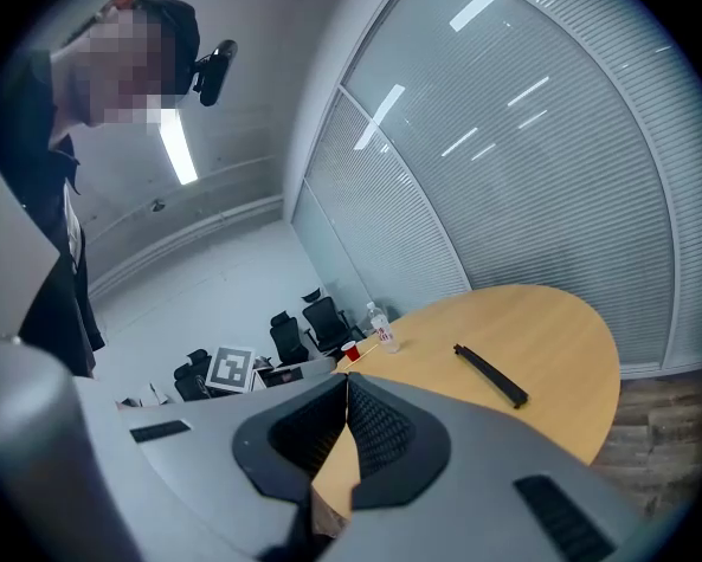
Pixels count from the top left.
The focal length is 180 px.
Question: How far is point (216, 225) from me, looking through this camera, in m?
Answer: 2.19

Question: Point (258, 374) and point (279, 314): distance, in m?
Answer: 2.57

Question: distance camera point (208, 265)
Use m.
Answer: 2.41

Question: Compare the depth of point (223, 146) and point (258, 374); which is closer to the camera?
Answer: point (258, 374)

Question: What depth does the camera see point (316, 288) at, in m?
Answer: 2.98

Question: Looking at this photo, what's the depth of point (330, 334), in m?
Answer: 2.67

